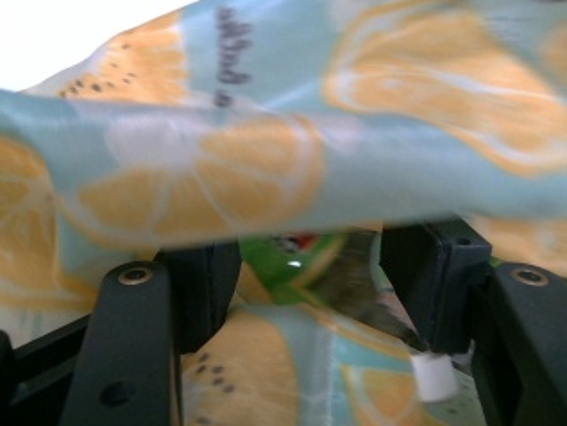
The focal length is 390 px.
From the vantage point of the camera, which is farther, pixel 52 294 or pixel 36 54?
pixel 36 54

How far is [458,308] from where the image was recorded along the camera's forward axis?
82mm

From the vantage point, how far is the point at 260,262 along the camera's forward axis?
0.129 meters

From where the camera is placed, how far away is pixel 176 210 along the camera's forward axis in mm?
81

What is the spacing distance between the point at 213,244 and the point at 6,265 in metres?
0.053

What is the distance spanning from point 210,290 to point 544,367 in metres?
0.061

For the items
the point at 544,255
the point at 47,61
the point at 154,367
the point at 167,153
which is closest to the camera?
the point at 154,367

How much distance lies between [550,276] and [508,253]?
0.050m

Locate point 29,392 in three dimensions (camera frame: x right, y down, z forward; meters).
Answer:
(-0.041, 0.029, 0.062)

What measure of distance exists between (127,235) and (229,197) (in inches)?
0.90

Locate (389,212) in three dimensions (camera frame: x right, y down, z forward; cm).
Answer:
(2.4, 0.0, 8.9)

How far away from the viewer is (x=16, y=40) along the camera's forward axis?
20.2 cm

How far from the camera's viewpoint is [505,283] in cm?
7.1

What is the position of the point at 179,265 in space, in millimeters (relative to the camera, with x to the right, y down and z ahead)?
(-22, 11, 83)

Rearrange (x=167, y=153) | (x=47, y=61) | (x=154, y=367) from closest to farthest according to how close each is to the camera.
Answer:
(x=154, y=367) < (x=167, y=153) < (x=47, y=61)

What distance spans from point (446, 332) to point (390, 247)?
2.7cm

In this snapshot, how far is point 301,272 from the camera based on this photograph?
12.9cm

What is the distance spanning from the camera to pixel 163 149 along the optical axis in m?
0.079

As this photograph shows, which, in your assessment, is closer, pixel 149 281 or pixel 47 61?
pixel 149 281

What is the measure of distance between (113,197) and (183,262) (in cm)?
1.9

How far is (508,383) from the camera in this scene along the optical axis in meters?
0.069

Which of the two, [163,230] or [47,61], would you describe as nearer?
[163,230]

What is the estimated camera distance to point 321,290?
126 mm
